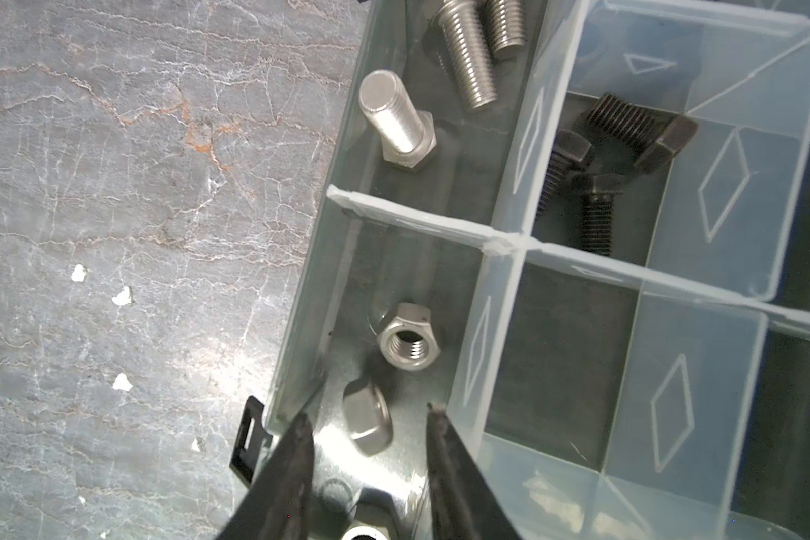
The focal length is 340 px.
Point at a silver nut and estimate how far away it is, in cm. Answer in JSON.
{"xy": [366, 423], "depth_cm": 15.0}
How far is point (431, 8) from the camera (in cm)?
14.6
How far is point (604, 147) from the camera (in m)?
0.15
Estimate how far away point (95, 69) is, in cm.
19.1
